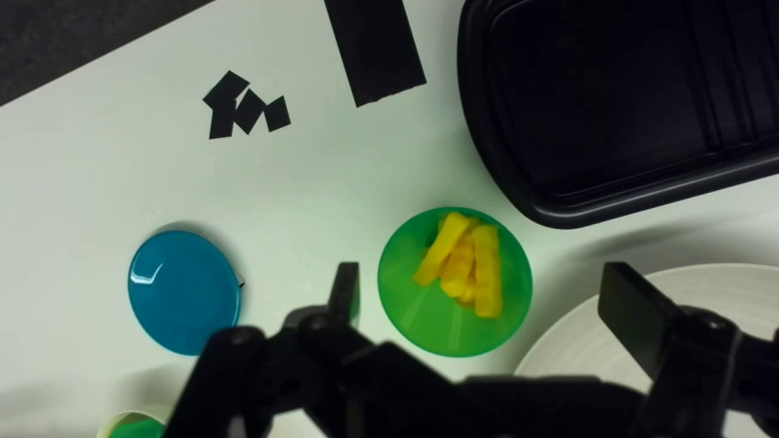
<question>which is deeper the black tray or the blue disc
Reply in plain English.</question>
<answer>Of the pair the black tray and the blue disc, the one farther out is the blue disc.</answer>
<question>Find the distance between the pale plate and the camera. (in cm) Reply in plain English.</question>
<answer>The pale plate lies at roughly 25.3 centimeters from the camera.</answer>
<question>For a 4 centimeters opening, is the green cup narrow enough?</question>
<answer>no</answer>
